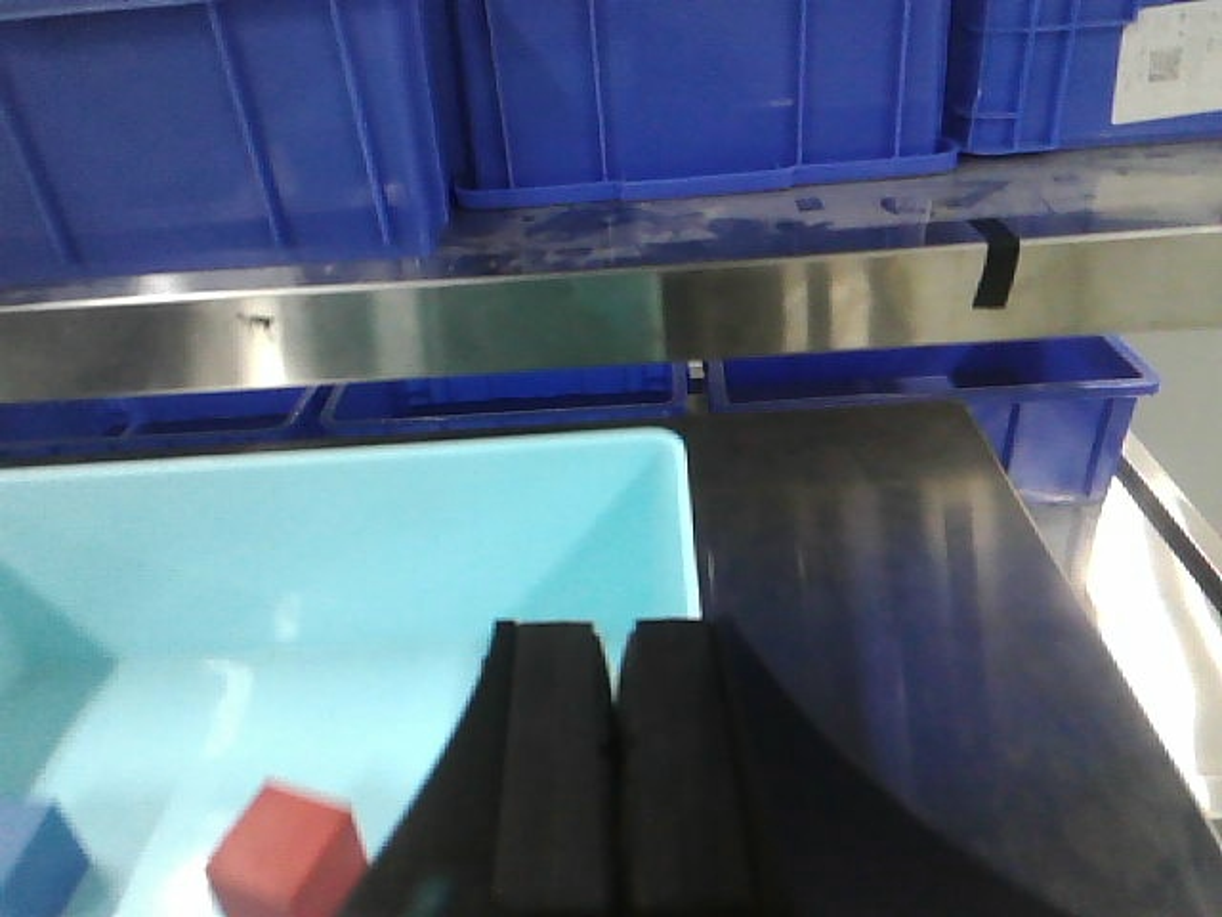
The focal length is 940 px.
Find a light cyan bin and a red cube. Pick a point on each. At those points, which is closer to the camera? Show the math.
Light cyan bin: pixel (231, 621), depth ≈ 42.0 cm
Red cube: pixel (291, 860), depth ≈ 30.7 cm
Compare the depths: 30.7 < 42.0
Closer to the camera: red cube
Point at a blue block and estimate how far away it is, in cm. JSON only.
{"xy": [44, 864], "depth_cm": 32.1}
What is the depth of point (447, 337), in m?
0.537
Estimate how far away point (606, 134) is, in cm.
68.6
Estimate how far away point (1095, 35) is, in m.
0.638
